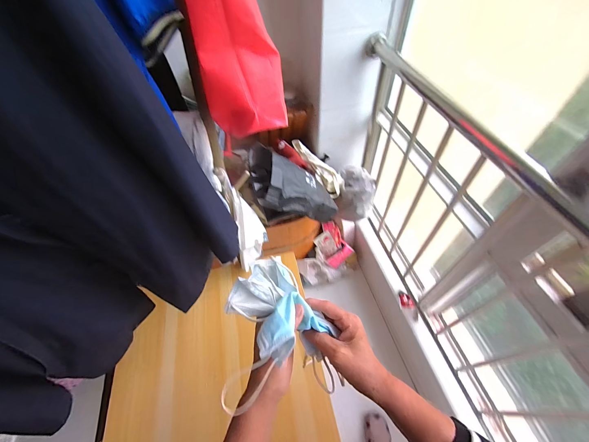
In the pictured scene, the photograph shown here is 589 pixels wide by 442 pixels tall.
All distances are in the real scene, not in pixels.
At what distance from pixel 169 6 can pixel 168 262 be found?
0.481 m

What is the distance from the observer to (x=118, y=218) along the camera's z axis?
0.446 meters

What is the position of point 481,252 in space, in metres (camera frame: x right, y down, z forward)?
(0.552, 0.094, 0.754)

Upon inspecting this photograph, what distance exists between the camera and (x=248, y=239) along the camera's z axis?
0.874 m

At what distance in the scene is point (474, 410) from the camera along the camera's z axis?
2.928 ft

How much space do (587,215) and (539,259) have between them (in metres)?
0.247

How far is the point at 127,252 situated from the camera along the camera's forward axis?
19.97 inches

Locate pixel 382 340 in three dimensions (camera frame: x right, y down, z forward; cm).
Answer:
(48.3, 65.7, 139.9)

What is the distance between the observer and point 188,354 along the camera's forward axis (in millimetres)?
866

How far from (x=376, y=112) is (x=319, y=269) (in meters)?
0.850

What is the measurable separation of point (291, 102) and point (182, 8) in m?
0.881

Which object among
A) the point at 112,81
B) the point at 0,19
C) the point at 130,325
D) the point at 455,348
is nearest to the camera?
the point at 0,19

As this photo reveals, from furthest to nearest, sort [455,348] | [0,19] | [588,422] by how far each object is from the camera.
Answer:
[455,348] > [588,422] > [0,19]

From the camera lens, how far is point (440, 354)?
3.329 ft

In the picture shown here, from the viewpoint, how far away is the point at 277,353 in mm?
298

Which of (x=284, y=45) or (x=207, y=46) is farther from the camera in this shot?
(x=284, y=45)

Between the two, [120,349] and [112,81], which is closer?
[112,81]

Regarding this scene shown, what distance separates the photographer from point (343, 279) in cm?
147.7

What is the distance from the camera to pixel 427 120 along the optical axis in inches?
39.04

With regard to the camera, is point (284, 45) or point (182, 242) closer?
point (182, 242)

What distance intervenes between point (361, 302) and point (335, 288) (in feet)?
0.555

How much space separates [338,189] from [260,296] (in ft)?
2.908

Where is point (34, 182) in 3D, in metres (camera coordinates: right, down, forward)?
(-0.350, -0.052, 0.343)
